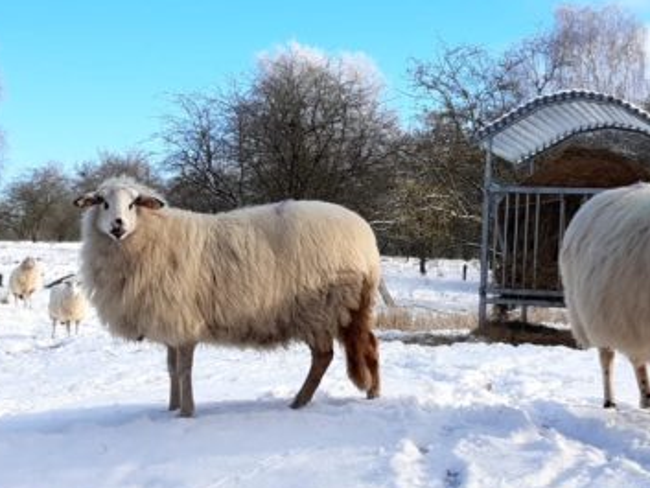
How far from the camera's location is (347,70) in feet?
123

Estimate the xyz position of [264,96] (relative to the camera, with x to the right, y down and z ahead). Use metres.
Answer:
(-1.61, -3.94, 23.51)

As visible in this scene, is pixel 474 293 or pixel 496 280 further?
pixel 474 293

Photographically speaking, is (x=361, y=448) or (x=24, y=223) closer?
(x=361, y=448)

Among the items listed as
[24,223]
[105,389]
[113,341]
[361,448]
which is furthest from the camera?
[24,223]

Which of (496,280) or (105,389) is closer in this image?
(105,389)

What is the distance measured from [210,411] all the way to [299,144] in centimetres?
1623

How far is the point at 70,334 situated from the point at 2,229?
124 ft

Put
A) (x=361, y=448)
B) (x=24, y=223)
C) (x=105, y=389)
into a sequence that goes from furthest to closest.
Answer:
(x=24, y=223)
(x=105, y=389)
(x=361, y=448)

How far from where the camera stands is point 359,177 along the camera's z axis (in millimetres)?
23311

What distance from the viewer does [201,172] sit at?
22348 millimetres

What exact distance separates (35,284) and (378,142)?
9.68 metres

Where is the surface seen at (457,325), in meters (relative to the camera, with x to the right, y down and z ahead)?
(2.21, 1.34, 14.64)

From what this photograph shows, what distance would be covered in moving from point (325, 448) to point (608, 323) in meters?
2.20

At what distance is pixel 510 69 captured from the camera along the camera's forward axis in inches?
1075

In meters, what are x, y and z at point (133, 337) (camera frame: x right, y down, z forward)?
(-1.34, 0.66, 6.28)

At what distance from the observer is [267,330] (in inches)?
250

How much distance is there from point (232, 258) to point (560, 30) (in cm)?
3729

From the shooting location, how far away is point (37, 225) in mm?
51450

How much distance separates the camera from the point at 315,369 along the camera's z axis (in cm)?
636

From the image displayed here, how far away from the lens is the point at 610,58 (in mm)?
40737

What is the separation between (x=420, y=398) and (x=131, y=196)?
2.51 m

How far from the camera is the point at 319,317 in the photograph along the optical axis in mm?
6374
